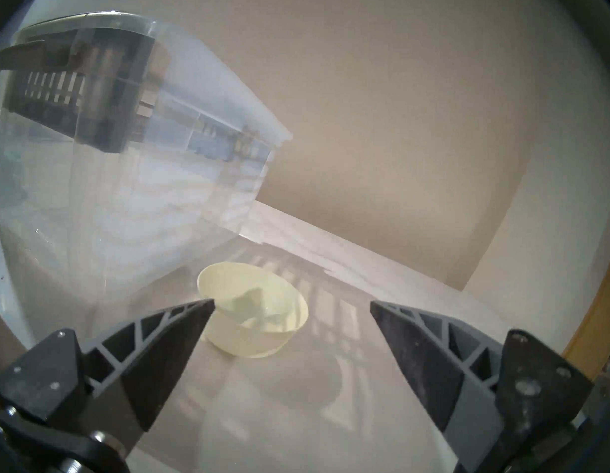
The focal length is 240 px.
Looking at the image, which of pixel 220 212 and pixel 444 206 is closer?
pixel 220 212

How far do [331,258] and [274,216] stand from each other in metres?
0.278

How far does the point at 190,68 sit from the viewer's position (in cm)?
14.6

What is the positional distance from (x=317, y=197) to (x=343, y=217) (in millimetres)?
154

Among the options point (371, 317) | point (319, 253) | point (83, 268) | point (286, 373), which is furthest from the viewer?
point (319, 253)

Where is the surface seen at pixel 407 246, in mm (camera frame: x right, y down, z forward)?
(472, 47, 1107)

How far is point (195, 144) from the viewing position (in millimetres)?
209

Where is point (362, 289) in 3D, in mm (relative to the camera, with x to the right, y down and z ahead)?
(126, 117, 529)

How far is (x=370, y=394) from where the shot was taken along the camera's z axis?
0.247 metres

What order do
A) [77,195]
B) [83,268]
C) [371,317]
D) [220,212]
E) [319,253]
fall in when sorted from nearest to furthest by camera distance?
[77,195], [83,268], [220,212], [371,317], [319,253]

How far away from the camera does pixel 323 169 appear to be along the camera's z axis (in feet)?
3.533

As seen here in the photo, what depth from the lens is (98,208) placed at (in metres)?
0.155

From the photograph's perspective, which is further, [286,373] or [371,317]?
[371,317]

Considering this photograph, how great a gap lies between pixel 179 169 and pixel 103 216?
75 mm

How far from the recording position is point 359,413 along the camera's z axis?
0.715 feet

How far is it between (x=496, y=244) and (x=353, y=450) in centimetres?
118.1

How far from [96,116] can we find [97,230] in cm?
8.4

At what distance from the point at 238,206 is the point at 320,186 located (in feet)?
2.408

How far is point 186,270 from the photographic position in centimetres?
31.7

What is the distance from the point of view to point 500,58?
855 millimetres

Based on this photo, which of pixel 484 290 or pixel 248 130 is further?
pixel 484 290

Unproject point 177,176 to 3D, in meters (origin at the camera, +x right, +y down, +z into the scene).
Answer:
(-0.115, -0.054, 0.207)

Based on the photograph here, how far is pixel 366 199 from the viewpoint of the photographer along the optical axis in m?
1.083
